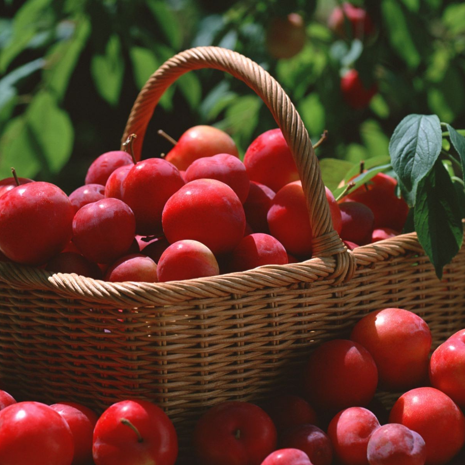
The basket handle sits 0.67 m from the camera.
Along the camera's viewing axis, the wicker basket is 0.62 m out.
